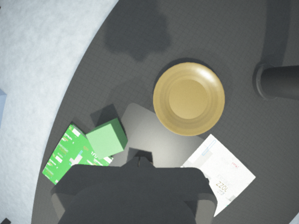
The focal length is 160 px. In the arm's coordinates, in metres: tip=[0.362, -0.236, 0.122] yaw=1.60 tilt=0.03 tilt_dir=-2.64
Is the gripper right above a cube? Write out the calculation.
Cube: at (107, 139)
Going straight down, the gripper lands at: (146, 120)
Gap right in the picture ≈ -0.073 m
Gap up in the picture ≈ -0.027 m
Picture right, in the arm's axes = (cos(yaw), sin(yaw)) = (cos(1.60), sin(1.60)) = (-0.029, 1.000)
Picture up, in the arm's axes = (-sin(yaw), cos(yaw)) = (-1.000, -0.029)
Move = gap right · picture right + gap up · picture up = -0.073 · (-0.029, 1.000) + (-0.027) · (-1.000, -0.029) = (0.029, -0.072) m
Target = tip + move = (0.362, -0.236) + (0.029, -0.072) = (0.391, -0.308) m
Length of the move = √(0.029² + (-0.072)²) = 0.078 m
Lined up (within 0.02 m)? 0.078 ≥ 0.02, so no
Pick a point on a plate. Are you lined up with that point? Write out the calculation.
Plate: at (188, 99)
Going straight down, the gripper lands at: (146, 120)
Gap right in the picture ≈ 0.088 m
Gap up in the picture ≈ 0.047 m
Picture right, in the arm's axes = (cos(yaw), sin(yaw)) = (cos(1.60), sin(1.60)) = (-0.029, 1.000)
Picture up, in the arm's axes = (-sin(yaw), cos(yaw)) = (-1.000, -0.029)
Move = gap right · picture right + gap up · picture up = 0.088 · (-0.029, 1.000) + 0.047 · (-1.000, -0.029) = (-0.050, 0.087) m
Target = tip + move = (0.362, -0.236) + (-0.050, 0.087) = (0.312, -0.149) m
Length of the move = √((-0.050)² + 0.087²) = 0.100 m
Lined up (within 0.02 m)? 0.100 ≥ 0.02, so no
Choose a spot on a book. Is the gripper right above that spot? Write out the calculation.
Book: at (72, 154)
Going straight down, the gripper lands at: (146, 120)
Gap right in the picture ≈ -0.182 m
Gap up in the picture ≈ -0.084 m
Picture right, in the arm's axes = (cos(yaw), sin(yaw)) = (cos(1.60), sin(1.60)) = (-0.029, 1.000)
Picture up, in the arm's axes = (-sin(yaw), cos(yaw)) = (-1.000, -0.029)
Move = gap right · picture right + gap up · picture up = -0.182 · (-0.029, 1.000) + (-0.084) · (-1.000, -0.029) = (0.089, -0.180) m
Target = tip + move = (0.362, -0.236) + (0.089, -0.180) = (0.451, -0.416) m
Length of the move = √(0.089² + (-0.180)²) = 0.201 m
Lined up (within 0.02 m)? 0.201 ≥ 0.02, so no
